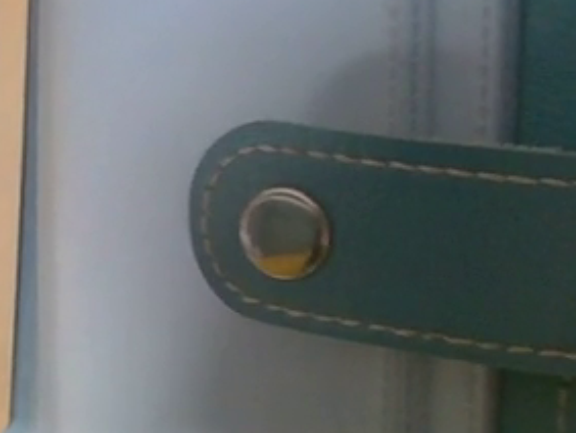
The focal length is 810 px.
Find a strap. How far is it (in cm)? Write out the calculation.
Pixel: (503, 258)
Opposite edges: (414, 350), (435, 142)
Size in pixels = √((435 - 414)² + (350 - 142)²) = 209 px
Real size ≈ 2.1 cm
Distance = focal length · real size / size in pixels = 810 · 2.1 / 209 = 8.1 cm
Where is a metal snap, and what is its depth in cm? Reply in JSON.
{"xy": [284, 233], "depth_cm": 8.5}
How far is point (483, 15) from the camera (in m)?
0.09
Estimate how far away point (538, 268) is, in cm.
7.7
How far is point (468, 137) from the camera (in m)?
0.09
